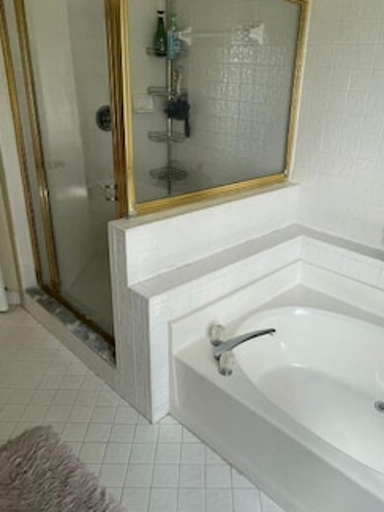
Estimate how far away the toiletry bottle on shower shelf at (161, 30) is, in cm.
176.7
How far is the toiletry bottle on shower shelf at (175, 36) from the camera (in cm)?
186.7
